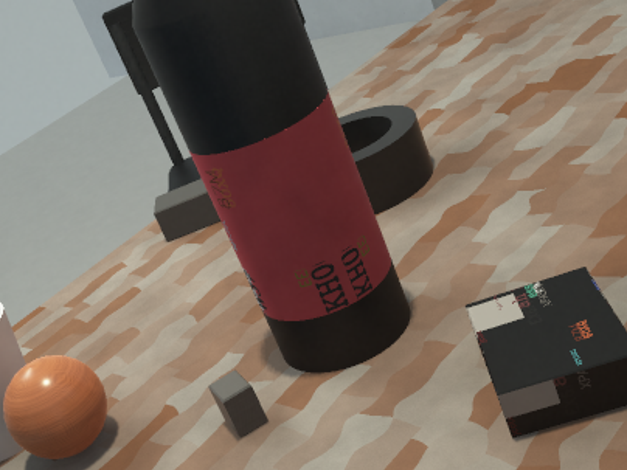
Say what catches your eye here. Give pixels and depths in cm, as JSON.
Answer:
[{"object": "box", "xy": [557, 352], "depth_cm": 47.6}]

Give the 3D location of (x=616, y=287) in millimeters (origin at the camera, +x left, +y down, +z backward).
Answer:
(-171, 30, -558)

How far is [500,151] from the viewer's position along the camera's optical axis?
78.0cm

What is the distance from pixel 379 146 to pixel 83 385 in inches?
12.02

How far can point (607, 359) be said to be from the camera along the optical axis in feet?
1.50

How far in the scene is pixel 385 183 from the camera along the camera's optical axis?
29.61 inches

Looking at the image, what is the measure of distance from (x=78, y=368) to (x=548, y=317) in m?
0.29

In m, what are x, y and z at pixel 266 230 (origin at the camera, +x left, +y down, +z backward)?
(0.027, -0.003, -0.542)

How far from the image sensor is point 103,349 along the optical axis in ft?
2.37

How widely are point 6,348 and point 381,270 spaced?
0.833 feet

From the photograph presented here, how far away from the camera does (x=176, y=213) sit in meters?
0.86

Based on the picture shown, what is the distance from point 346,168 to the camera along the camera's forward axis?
553mm

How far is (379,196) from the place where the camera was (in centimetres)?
75.4

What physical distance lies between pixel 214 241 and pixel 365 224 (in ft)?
0.96

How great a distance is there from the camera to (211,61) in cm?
49.8
